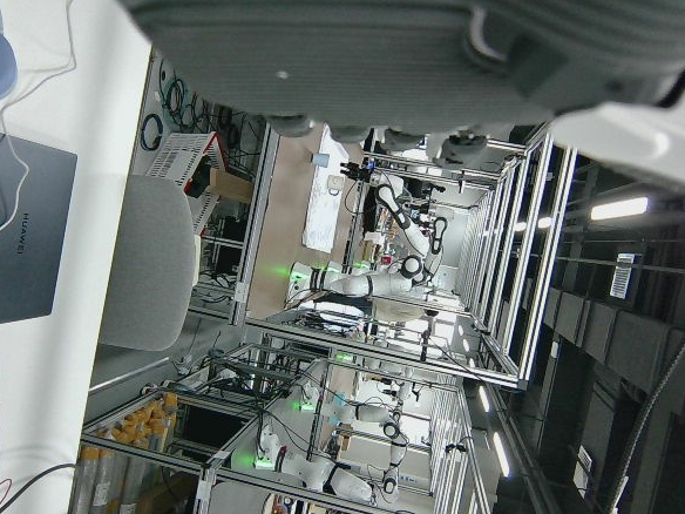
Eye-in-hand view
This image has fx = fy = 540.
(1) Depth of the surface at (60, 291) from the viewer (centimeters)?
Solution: It's 100.4cm away.
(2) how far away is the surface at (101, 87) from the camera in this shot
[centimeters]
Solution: Maybe 100.3cm.
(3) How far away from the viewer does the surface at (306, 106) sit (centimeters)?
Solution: 11.5cm from the camera.
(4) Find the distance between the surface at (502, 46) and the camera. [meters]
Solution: The camera is 0.089m from the surface at (502, 46).
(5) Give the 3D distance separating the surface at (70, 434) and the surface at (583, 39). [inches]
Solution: They're about 47.2in apart.
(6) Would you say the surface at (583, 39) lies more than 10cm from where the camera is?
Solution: nope
